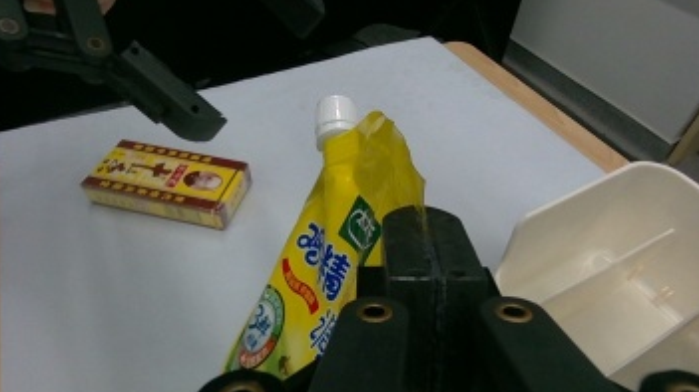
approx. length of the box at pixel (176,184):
12.4 centimetres.
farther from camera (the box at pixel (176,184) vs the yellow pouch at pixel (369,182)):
The box.
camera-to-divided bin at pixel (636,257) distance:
28.1 centimetres.
